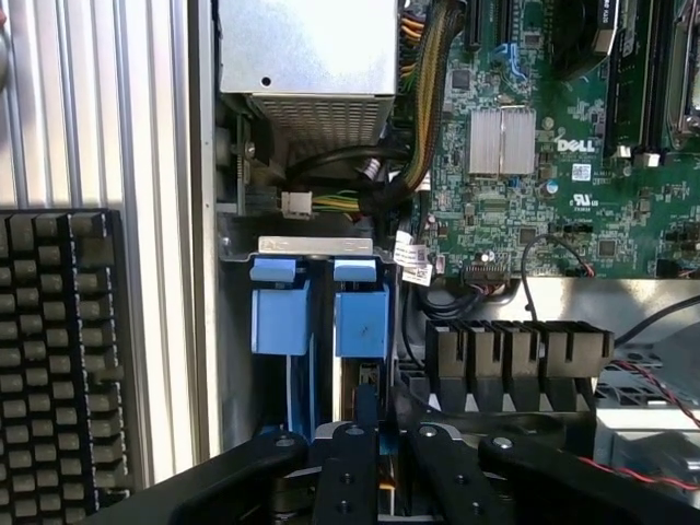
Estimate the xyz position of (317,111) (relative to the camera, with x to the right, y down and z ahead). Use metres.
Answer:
(-0.013, -0.064, 0.176)

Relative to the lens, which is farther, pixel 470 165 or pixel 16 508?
pixel 16 508

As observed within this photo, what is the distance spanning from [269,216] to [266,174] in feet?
0.065

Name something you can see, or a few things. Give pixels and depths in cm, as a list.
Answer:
- disk [360, 317]: 17.1 cm
- black keyboard [61, 351]: 30.1 cm

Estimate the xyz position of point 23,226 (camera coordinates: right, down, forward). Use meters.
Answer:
(-0.222, -0.028, 0.290)

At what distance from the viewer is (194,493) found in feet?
0.271

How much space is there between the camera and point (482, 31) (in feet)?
0.952

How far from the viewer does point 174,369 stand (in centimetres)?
34.1

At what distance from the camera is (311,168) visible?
0.746 feet

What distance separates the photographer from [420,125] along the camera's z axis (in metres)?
0.221

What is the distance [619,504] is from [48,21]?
41.8 cm

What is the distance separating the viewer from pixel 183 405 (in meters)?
0.345

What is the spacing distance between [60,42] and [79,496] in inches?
13.12

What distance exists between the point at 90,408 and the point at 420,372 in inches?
9.28

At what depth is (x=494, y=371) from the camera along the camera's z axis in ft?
0.785

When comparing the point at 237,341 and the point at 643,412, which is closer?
the point at 237,341

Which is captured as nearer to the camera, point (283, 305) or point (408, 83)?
point (283, 305)

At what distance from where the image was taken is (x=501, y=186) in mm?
302
